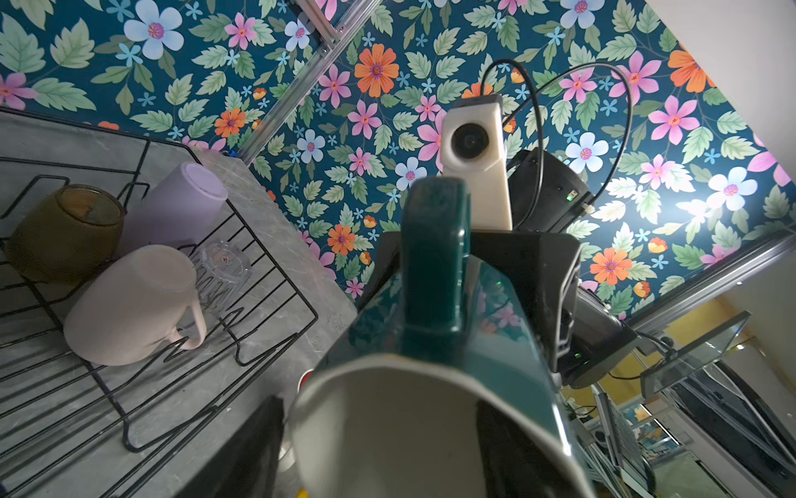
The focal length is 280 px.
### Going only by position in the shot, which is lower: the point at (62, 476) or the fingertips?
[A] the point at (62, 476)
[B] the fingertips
A

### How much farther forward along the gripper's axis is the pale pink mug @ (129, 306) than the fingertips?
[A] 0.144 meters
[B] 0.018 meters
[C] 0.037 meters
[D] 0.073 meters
A

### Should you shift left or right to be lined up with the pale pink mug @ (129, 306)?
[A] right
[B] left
B

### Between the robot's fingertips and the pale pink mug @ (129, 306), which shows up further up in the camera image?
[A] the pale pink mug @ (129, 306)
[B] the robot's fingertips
A

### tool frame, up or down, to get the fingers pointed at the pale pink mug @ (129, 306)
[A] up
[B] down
B

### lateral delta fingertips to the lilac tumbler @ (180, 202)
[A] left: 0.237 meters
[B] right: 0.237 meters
A

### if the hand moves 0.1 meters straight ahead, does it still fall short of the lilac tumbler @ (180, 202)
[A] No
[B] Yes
B

